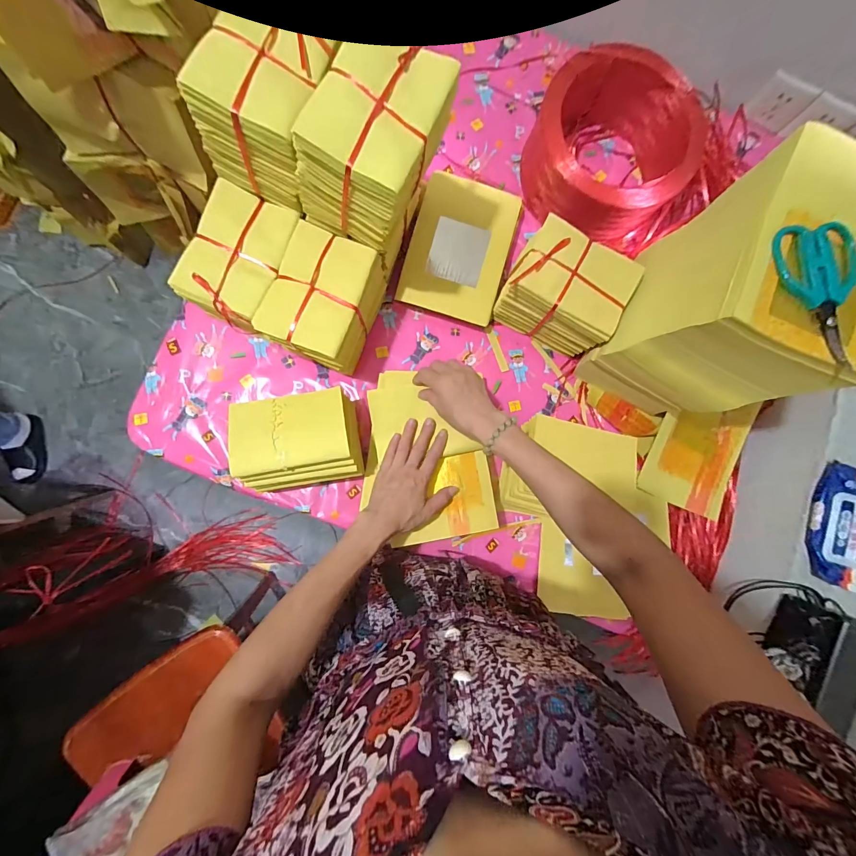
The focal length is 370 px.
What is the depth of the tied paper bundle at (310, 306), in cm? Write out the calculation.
Edge pixels: (349, 239), (298, 354)
True span ≈ 19.2 cm
Apparent span = √((349 − 298)² + (354 − 239)²) = 126 px
Distance from the camera = focal length × true span ÷ apparent span = 370 × 19.2 ÷ 126 = 56.4 cm
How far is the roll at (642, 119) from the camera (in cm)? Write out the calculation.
Edge pixels: (656, 54), (585, 235)
True span ≈ 33.7 cm
Apparent span = √((656 − 585)² + (235 − 54)²) = 194 px
Distance from the camera = focal length × true span ÷ apparent span = 370 × 33.7 ÷ 194 = 64.3 cm
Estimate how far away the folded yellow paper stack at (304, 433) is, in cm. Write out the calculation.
Edge pixels: (227, 451), (358, 430)
True span ≈ 20.3 cm
Apparent span = √((358 − 227)² + (451 − 430)²) = 133 px
Distance from the camera = focal length × true span ÷ apparent span = 370 × 20.3 ÷ 133 = 56.5 cm
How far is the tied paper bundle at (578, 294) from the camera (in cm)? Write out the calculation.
Edge pixels: (597, 242), (542, 344)
True span ≈ 18.7 cm
Apparent span = √((597 − 542)² + (344 − 242)²) = 116 px
Distance from the camera = focal length × true span ÷ apparent span = 370 × 18.7 ÷ 116 = 59.6 cm
